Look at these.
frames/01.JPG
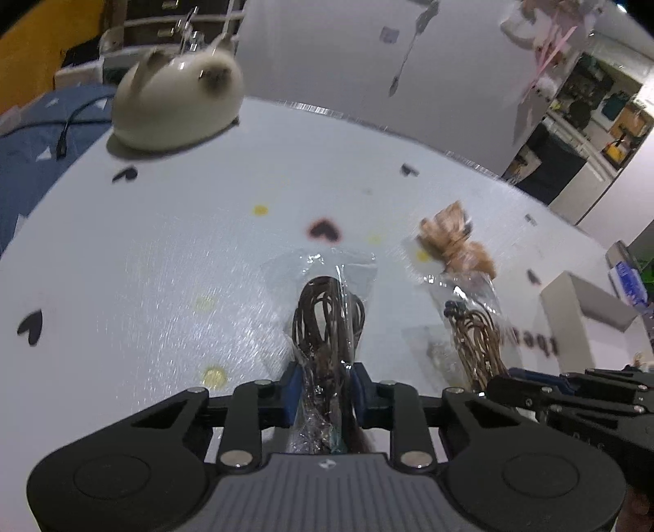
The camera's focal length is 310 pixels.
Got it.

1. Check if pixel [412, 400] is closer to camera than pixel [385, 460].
no
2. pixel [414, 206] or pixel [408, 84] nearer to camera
pixel [414, 206]
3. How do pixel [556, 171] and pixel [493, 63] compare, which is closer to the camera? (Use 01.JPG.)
pixel [493, 63]
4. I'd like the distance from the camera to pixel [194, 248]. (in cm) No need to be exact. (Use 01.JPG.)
23cm
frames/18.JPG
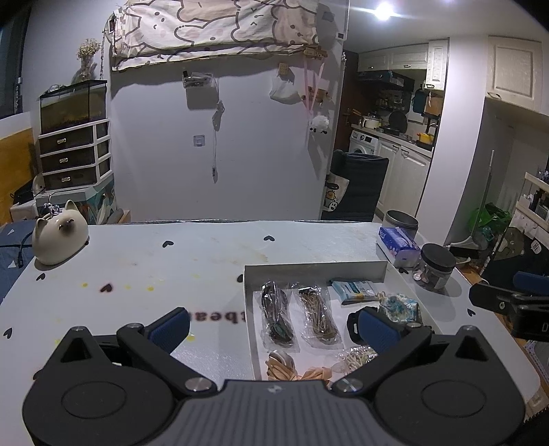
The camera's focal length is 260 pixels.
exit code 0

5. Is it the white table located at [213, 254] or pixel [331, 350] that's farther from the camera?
the white table located at [213, 254]
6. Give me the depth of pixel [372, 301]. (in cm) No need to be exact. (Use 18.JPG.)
49cm
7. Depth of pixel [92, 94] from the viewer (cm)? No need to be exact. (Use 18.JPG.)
74cm
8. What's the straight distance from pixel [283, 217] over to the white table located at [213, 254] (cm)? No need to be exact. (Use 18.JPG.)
89cm
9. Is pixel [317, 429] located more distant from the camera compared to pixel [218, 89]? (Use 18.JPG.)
no
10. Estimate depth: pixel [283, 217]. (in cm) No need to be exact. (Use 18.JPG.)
142cm
